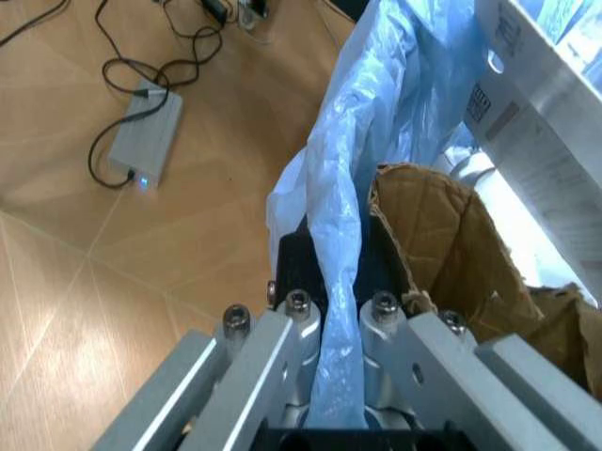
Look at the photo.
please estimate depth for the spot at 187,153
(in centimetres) It's roughly 99.2 centimetres from the lens.
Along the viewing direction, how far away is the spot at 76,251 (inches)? It's roughly 30.2 inches from the lens.
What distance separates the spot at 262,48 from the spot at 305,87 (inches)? Close to 8.8 inches.
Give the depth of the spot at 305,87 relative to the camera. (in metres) 1.352 metres or so.
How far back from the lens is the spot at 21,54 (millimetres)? Approximately 877 millimetres.
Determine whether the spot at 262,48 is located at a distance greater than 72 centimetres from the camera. yes
